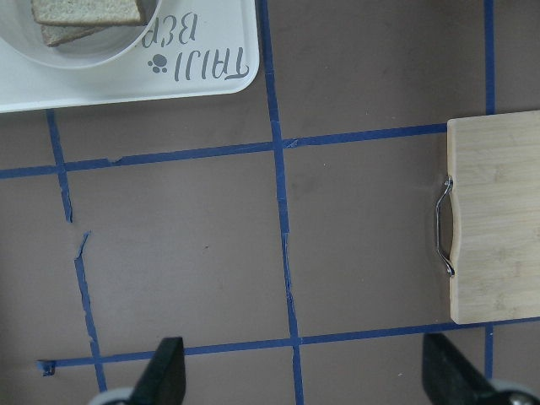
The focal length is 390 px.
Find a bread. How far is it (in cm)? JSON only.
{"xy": [83, 13], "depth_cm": 37.7}
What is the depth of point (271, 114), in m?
0.429
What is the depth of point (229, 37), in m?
0.413
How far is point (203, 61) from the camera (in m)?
0.417
